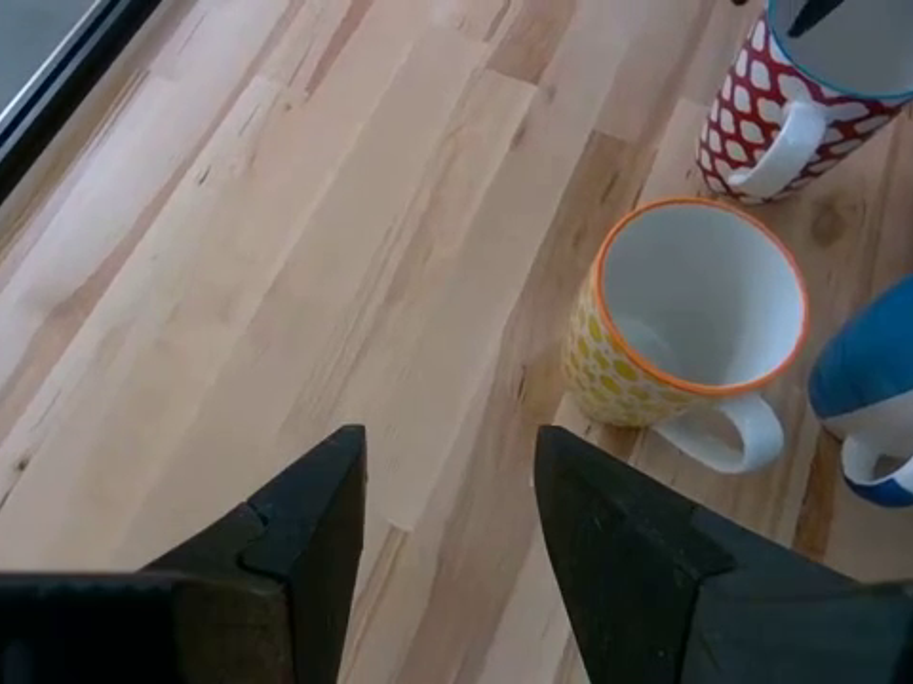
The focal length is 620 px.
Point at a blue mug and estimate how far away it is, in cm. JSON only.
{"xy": [908, 379], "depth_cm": 25.5}
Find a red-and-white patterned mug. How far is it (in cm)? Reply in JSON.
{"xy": [820, 86], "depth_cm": 27.5}
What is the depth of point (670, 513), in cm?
7.3
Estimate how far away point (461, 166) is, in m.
0.390
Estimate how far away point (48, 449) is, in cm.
33.2
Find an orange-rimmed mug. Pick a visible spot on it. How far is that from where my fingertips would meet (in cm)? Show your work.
Where the fingertips would meet: at (460, 455), depth ~ 11.0 cm
Orange-rimmed mug: at (689, 325), depth ~ 31.5 cm
Forward = object depth - fingertip depth = 31.5 - 11.0 = 20.5 cm
Right of the fingertips ~ 13.7 cm
Down from the fingertips ~ -3.0 cm
Total distance = sqrt(forward**2 + right**2 + down**2) = sqrt(20.5**2 + 13.7**2 + (-3.0)**2) = 24.8 cm
